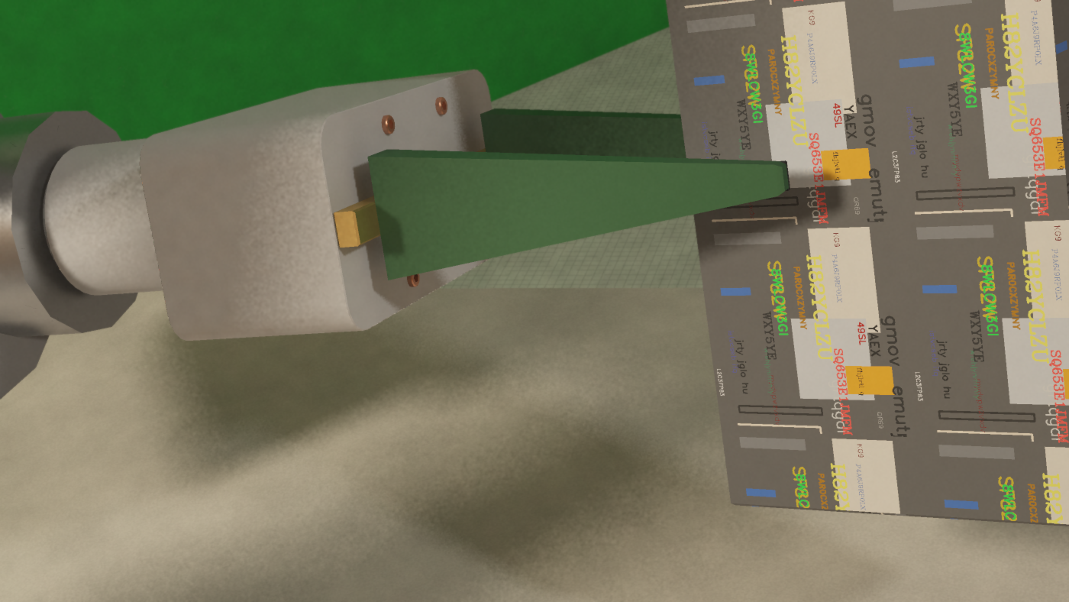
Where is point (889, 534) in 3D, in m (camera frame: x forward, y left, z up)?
(0.517, -0.105, -0.069)

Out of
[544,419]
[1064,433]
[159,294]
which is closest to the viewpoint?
[1064,433]

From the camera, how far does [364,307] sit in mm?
439

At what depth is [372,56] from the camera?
270.7cm

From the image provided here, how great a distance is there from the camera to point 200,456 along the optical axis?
24.26 inches

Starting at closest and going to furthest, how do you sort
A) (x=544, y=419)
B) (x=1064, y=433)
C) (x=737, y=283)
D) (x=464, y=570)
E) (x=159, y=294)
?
(x=1064, y=433) < (x=737, y=283) < (x=464, y=570) < (x=544, y=419) < (x=159, y=294)

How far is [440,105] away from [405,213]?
0.061 m

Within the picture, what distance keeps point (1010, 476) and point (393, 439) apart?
0.825ft

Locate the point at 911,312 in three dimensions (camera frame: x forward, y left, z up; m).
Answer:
(0.413, -0.089, -0.003)

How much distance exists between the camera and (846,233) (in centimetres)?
41.7

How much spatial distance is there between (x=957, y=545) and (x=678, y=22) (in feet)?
0.599

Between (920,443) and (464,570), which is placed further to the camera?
(464,570)

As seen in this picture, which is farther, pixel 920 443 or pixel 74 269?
pixel 74 269

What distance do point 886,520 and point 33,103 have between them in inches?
83.50

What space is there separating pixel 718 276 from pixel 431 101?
9.9cm

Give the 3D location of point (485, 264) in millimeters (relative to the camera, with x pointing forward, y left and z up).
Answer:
(2399, 67, 50)

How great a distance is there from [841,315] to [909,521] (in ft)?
0.397

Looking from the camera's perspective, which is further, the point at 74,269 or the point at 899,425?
the point at 74,269

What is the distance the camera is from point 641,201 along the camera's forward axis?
0.413 meters

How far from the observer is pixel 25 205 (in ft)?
1.618

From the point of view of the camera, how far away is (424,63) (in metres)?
2.760

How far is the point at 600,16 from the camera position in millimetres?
2904

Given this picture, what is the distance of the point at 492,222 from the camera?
426 millimetres
